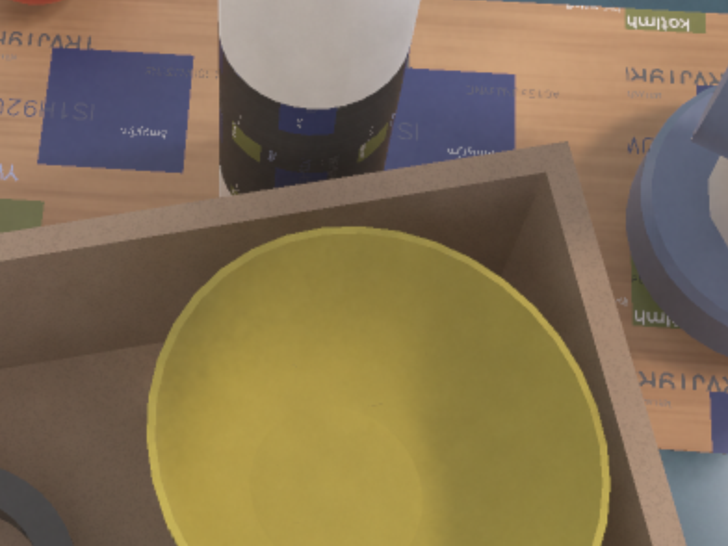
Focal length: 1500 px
Query: Please verify whether the lens is less than 34 inches from the surface at (275, 132).
Result: Yes.
Query: From the surface at (275, 132), how far is the bowl at (377, 455)? Answer in inches.
Result: 5.3 inches.
Query: The surface at (125, 409) — depth? Answer in inches.
Result: 26.7 inches.
Query: how far the surface at (125, 409) from the surface at (192, 428)
Answer in inches.
Result: 4.7 inches.
Query: Does the surface at (636, 351) appear deeper in the image than the surface at (104, 270)?
Result: Yes.
Query: Checking: how far is the bowl at (377, 455) from my camera right now? Answer in inches.
Result: 23.9 inches.
